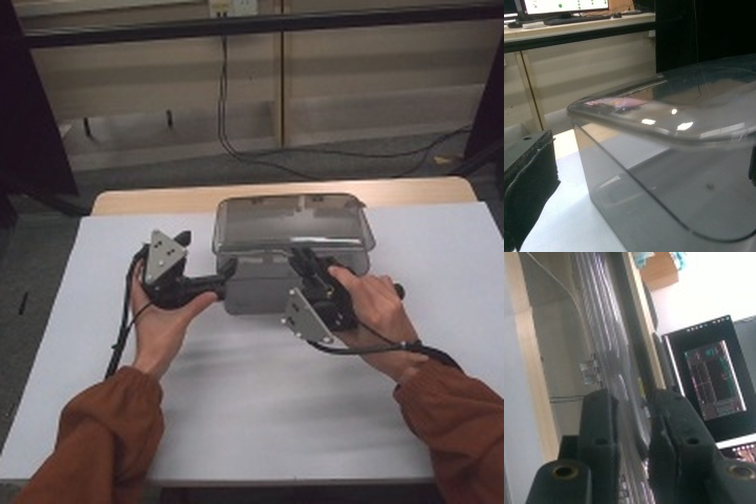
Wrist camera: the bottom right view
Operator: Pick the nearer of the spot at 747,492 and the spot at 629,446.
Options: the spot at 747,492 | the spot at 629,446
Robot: the spot at 747,492
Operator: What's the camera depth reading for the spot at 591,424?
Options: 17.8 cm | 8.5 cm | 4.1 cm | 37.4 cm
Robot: 8.5 cm
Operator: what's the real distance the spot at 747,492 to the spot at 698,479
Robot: 1.3 cm
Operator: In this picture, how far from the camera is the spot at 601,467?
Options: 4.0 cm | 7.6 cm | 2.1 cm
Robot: 7.6 cm
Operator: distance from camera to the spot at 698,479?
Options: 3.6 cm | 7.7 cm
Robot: 7.7 cm
